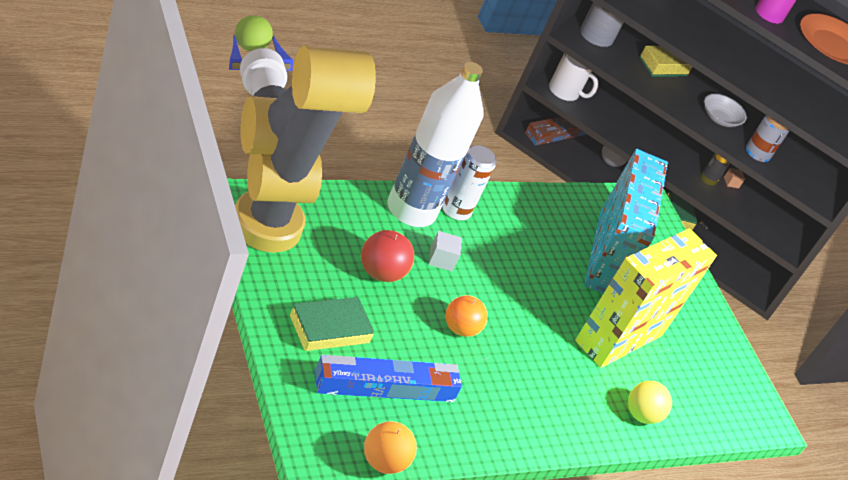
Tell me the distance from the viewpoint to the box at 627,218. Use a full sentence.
The distance from the camera to the box at 627,218 is 2.22 m.
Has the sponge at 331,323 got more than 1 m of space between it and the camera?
yes
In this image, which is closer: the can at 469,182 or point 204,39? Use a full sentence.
Weighing the can at 469,182 against point 204,39 for camera distance, the nearer is the can at 469,182.
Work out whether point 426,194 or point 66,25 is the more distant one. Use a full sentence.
Of point 426,194 and point 66,25, the more distant from the viewpoint is point 66,25.
